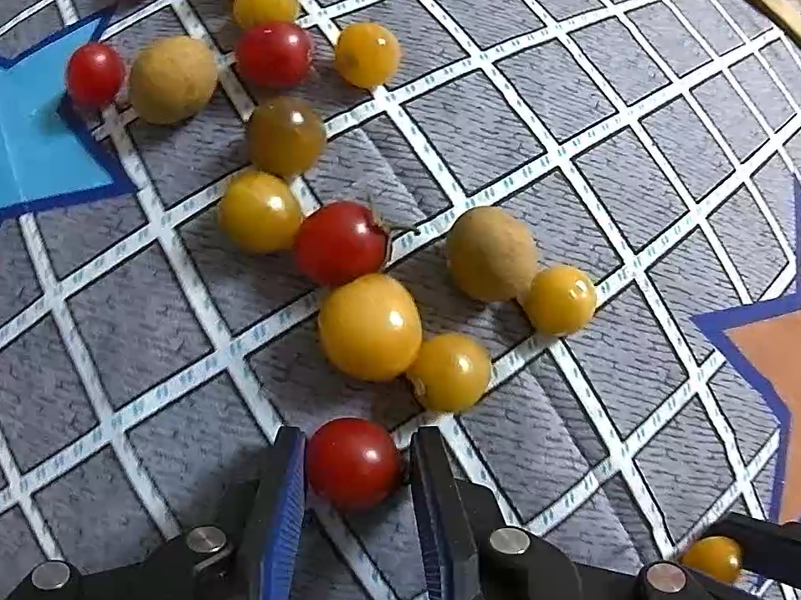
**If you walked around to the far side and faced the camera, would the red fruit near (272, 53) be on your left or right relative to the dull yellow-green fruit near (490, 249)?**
right

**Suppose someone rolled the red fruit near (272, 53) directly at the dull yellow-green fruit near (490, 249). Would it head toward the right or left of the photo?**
right

